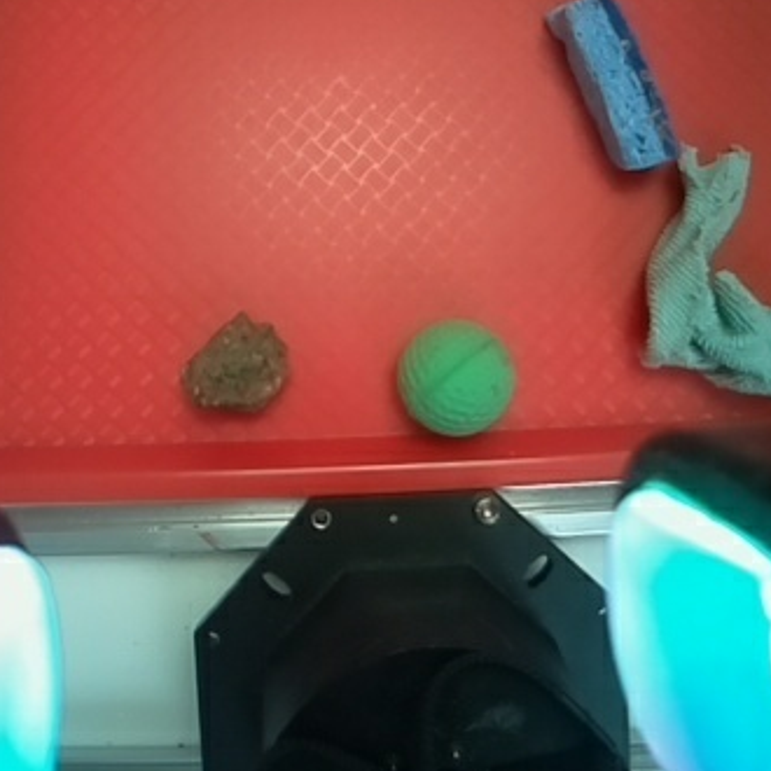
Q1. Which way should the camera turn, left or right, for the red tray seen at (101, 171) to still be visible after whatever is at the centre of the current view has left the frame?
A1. left

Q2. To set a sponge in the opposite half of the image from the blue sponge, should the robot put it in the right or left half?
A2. left

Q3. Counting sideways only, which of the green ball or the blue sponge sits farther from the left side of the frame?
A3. the blue sponge

